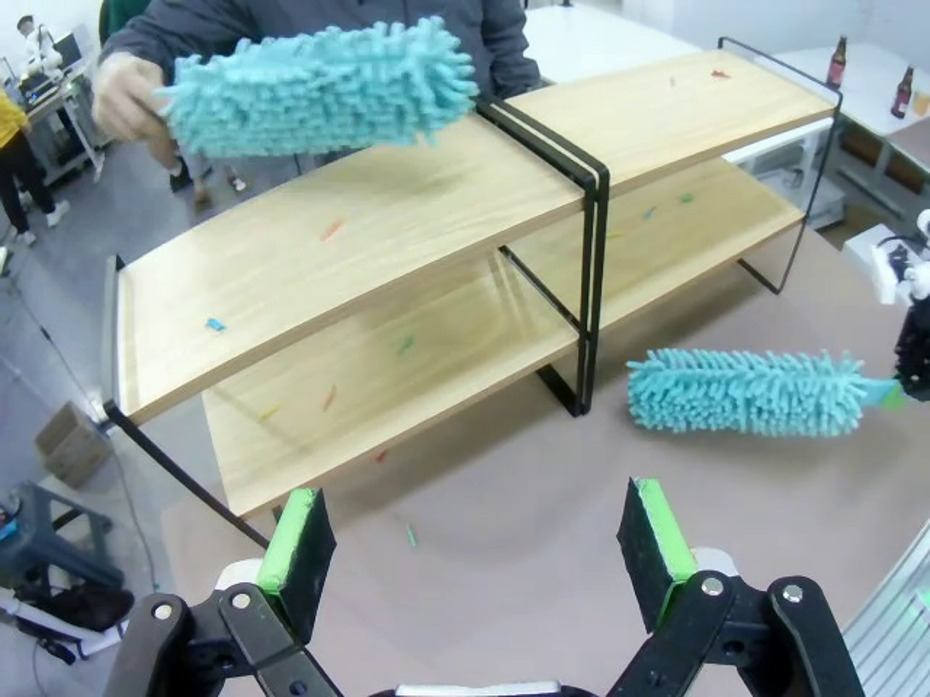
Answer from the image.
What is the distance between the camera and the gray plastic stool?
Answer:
1.162 m
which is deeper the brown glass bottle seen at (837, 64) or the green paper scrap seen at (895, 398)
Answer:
the brown glass bottle
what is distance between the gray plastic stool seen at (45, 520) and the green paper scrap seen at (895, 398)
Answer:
1.916 m
